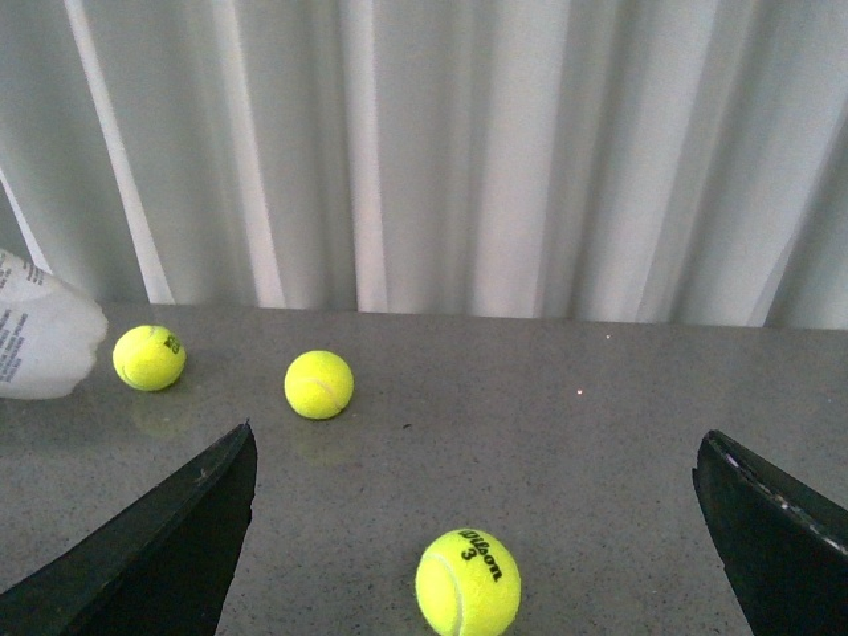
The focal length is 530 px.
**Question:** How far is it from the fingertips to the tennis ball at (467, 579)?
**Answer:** 0.252 metres.

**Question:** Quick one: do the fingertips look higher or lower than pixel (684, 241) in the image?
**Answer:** Lower.

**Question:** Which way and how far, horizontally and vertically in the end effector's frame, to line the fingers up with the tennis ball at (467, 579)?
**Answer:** 0.017 metres right; 0.221 metres down.

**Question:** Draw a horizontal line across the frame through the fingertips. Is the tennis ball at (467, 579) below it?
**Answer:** Yes.

